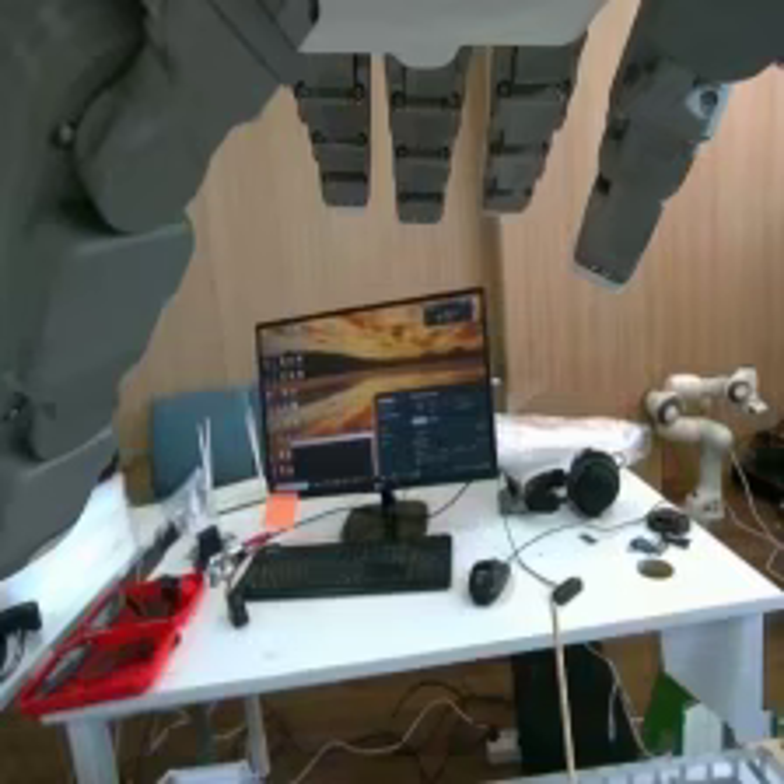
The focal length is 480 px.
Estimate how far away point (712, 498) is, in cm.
253.5
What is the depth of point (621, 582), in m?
0.838
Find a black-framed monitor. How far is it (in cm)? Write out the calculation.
Location: (386, 397)
Edges: (262, 423), (493, 407)
Size in the image = sqrt((493 - 262)^2 + (423 - 407)^2) = 232 px
Actual size: about 54.3 cm
Depth = focal length * actual size / size in the image = 480 * 54.3 / 232 = 112.3 cm
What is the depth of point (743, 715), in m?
0.790
